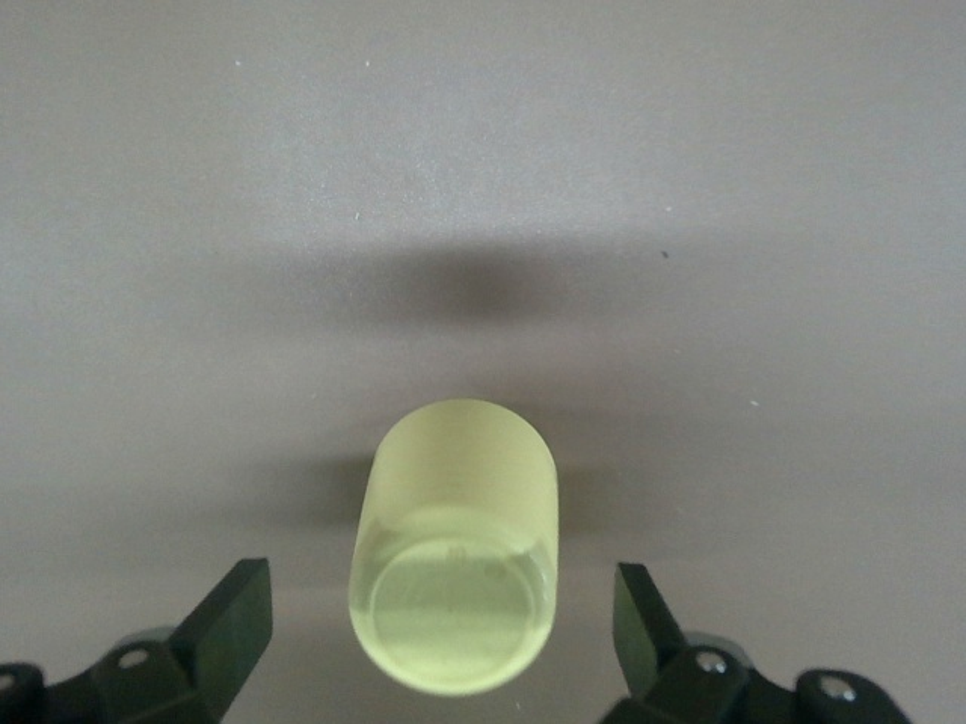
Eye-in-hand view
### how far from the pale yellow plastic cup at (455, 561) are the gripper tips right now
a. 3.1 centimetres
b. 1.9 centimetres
b. 1.9 centimetres

